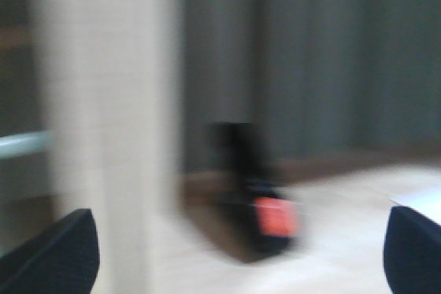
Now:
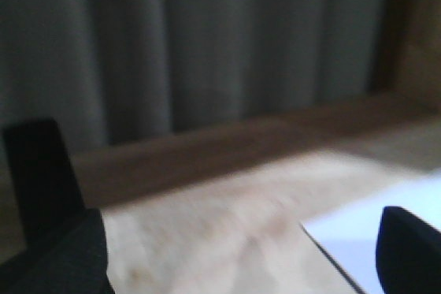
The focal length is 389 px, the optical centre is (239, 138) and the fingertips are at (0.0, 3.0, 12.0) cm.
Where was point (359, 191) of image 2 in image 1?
[434, 185]
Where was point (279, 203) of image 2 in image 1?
[371, 189]
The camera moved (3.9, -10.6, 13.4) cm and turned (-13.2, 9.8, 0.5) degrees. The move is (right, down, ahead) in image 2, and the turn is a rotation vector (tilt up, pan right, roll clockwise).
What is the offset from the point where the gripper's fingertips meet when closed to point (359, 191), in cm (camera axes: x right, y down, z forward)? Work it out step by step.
In image 1: (434, 185)
Lens distortion: small
With the camera's turn undone = (434, 185) rotated by (13.2, -9.8, -0.5) degrees = (356, 93)
Shift in y = 93 - 191 = -98 px
Pixels from centre = 93 - 138 = -45 px
Depth = (focal length * move down - pixels from centre * move ahead) / shift = (389 * (-10.6) - (-45) * 13.4) / (-98) = (-4123.4 - (-603)) / (-98) = -3520.4 / (-98) = 35.9 cm
Right of the camera = (x - centre x) * depth / focal length = (359 - 239) * 35.9 / 389 = 11.1 cm
Down from the camera = (y - centre y) * depth / focal length = (191 - 138) * 35.9 / 389 = 4.9 cm
Offset = (right, down, depth) - fingertips = (11.1, 4.9, 35.9) - (0.0, 3.0, 12.0) = (11.1, 1.9, 23.9) cm
Between the fingers? no
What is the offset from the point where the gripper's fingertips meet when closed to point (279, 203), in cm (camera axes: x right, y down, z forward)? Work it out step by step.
In image 1: (371, 189)
Lens distortion: small
With the camera's turn undone = (371, 189) rotated by (13.2, -9.8, -0.5) degrees = (300, 98)
Shift in y = 98 - 203 = -105 px
Pixels from centre = 98 - 138 = -40 px
Depth = (focal length * move down - pixels from centre * move ahead) / shift = (389 * (-10.6) - (-40) * 13.4) / (-105) = (-4123.4 - (-536)) / (-105) = -3587.4 / (-105) = 34.2 cm
Right of the camera = (x - centre x) * depth / focal length = (279 - 239) * 34.2 / 389 = 3.5 cm
Down from the camera = (y - centre y) * depth / focal length = (203 - 138) * 34.2 / 389 = 5.7 cm
Offset = (right, down, depth) - fingertips = (3.5, 5.7, 34.2) - (0.0, 3.0, 12.0) = (3.5, 2.7, 22.2) cm
Between the fingers? no
